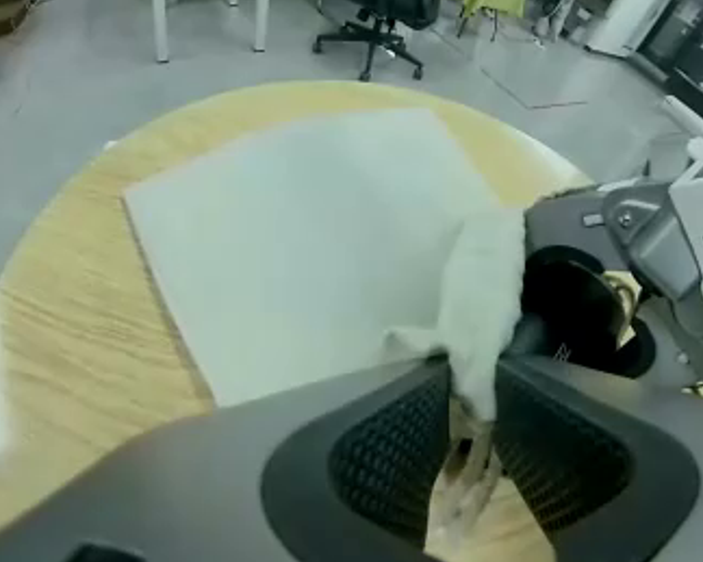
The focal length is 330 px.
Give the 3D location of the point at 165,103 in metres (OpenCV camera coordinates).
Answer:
(-0.846, -0.698, 1.293)

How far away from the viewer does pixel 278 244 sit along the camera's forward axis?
0.223m

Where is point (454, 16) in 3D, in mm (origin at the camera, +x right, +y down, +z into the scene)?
(944, -2865, 2721)

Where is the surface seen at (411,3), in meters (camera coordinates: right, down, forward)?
(0.211, -1.417, 1.312)

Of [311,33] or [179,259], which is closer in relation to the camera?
[179,259]

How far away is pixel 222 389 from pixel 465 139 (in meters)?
0.305

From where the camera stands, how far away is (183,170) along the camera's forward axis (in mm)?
238

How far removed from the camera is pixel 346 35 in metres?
1.679

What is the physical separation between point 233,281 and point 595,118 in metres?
3.366

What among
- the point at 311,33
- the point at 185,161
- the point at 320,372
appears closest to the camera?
the point at 320,372

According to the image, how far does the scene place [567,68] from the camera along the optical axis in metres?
2.753

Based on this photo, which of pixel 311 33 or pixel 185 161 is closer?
pixel 185 161

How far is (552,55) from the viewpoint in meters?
2.873

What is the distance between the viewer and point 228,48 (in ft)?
5.121

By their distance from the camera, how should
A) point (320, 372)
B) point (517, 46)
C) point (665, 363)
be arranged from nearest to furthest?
point (665, 363)
point (320, 372)
point (517, 46)

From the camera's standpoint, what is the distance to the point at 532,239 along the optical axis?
0.505ft

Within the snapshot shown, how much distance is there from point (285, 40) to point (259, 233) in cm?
205.2

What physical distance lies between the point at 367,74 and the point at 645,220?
1853 millimetres

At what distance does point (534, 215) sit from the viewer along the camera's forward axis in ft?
0.487

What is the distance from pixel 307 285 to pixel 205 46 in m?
1.971

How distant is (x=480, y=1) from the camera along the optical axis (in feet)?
6.467

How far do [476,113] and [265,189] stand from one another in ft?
0.868

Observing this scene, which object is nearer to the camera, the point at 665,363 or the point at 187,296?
the point at 665,363
